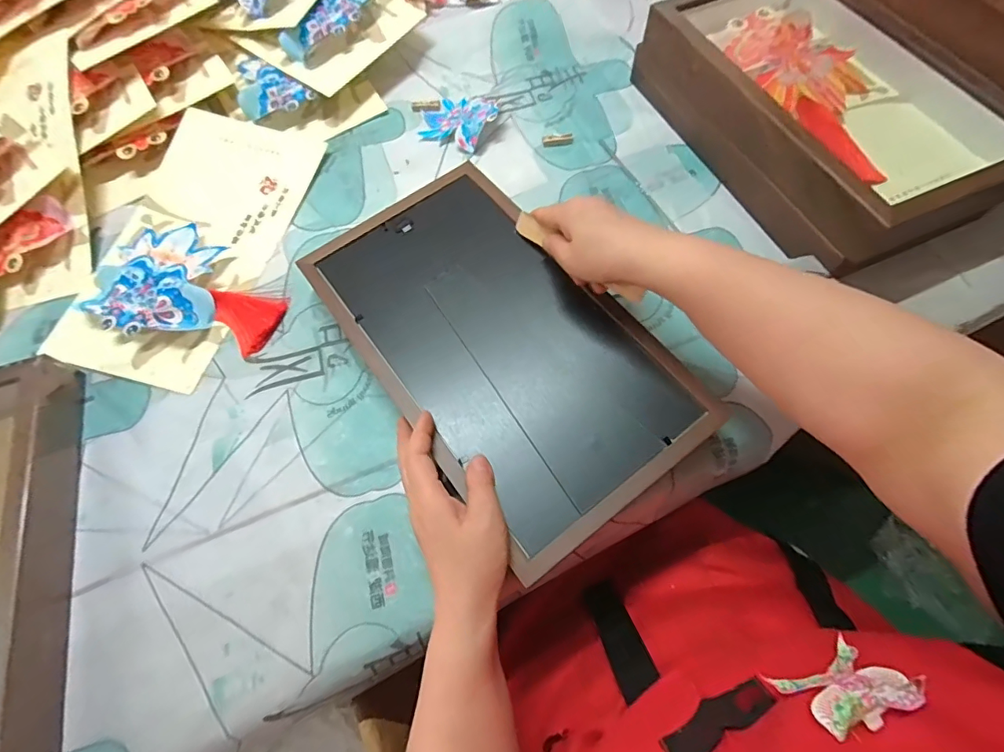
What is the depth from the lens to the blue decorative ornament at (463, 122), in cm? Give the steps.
Edge pixels: (421, 113), (499, 113)
Physical size parallel to the image plane ≈ 9.2 cm
Size in the image = 499 − 421 = 78 px
Focal length ≈ 470 px
Distance = focal length × physical size / size in the image = 470 × 9.2 / 78 = 55.4 cm
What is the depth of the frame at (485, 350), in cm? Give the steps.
Edge pixels: (393, 203), (624, 508)
Physical size parallel to the image plane ≈ 32.5 cm
Size in the image = √((624 − 393)² + (508 − 203)²) = 383 px
Distance = focal length × physical size / size in the image = 470 × 32.5 / 383 = 39.9 cm
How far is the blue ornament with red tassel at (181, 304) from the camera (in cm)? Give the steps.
Edge pixels: (120, 248), (258, 352)
Physical size parallel to the image plane ≈ 17.2 cm
Size in the image = √((258 − 120)² + (352 − 248)²) = 173 px
Distance = focal length × physical size / size in the image = 470 × 17.2 / 173 = 46.7 cm
